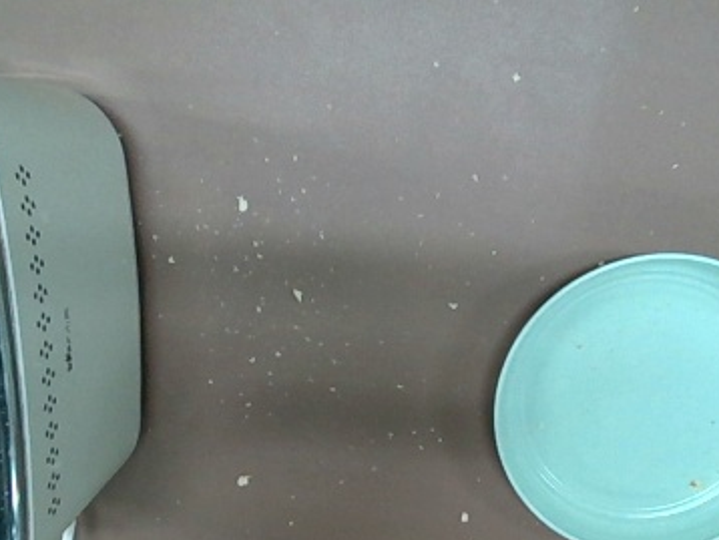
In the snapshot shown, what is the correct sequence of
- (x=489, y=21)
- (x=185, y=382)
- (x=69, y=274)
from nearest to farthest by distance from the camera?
(x=69, y=274) → (x=489, y=21) → (x=185, y=382)

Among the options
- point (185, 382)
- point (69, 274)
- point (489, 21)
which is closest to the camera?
point (69, 274)

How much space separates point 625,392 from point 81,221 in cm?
34.0

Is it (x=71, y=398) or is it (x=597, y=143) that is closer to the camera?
(x=71, y=398)

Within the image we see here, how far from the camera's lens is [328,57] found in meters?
0.47

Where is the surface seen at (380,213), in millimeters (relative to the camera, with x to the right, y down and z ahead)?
(13, -34, 485)

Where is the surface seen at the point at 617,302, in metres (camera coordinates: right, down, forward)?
(0.159, 0.020, 0.478)

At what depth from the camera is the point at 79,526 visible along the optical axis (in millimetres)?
532

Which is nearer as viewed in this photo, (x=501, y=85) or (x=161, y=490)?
(x=501, y=85)

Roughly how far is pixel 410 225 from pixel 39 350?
231 mm

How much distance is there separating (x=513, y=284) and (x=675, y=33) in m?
0.17

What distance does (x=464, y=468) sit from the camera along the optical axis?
1.673 feet

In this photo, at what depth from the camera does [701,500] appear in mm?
497

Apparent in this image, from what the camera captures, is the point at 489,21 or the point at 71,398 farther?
the point at 489,21

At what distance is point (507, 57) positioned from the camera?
0.47 meters

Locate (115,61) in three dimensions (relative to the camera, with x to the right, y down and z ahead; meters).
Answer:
(-0.146, -0.125, 0.477)

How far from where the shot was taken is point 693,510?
0.50 meters

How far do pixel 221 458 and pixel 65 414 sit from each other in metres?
0.16

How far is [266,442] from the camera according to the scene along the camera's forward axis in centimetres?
51.4

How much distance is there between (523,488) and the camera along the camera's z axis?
0.49 m

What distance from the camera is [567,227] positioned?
48.1cm

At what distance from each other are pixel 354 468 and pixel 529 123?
248mm

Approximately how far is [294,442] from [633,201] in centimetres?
26.5
